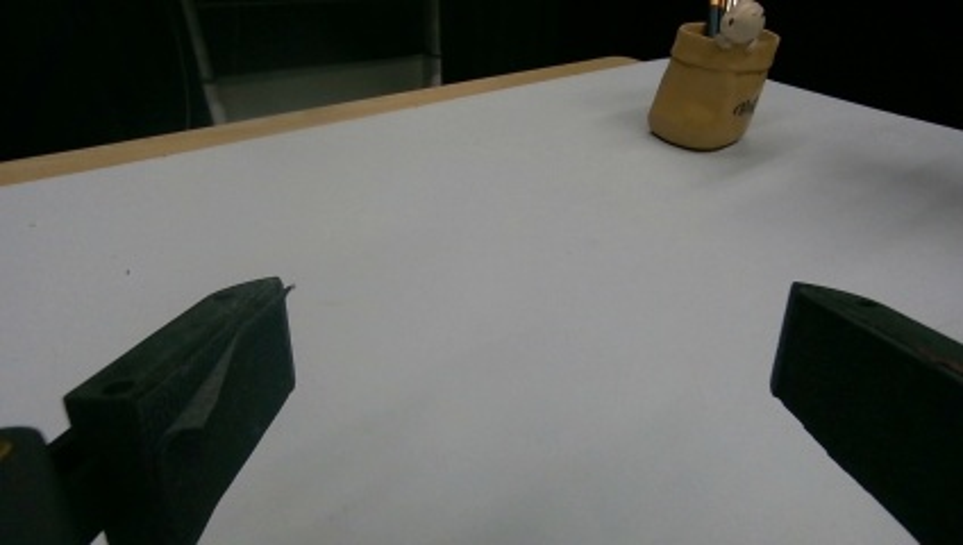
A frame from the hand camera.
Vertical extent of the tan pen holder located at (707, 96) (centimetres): 7.6
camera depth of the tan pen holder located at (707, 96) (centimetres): 35.2
